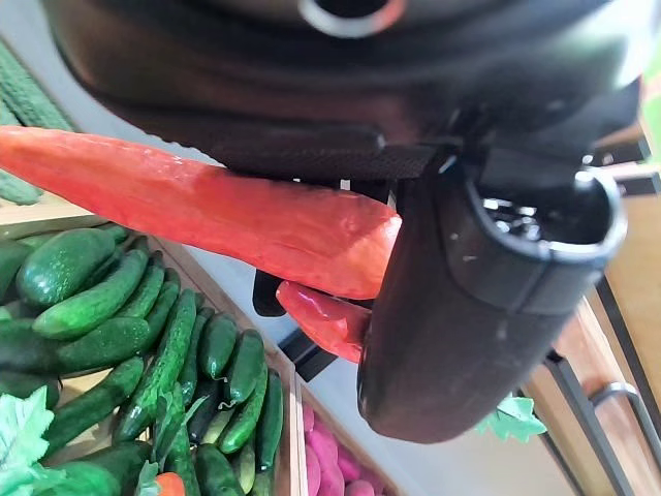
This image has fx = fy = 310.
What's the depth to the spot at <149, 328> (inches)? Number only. 14.7
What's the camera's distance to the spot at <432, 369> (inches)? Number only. 2.9
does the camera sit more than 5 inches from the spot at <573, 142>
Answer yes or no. No.
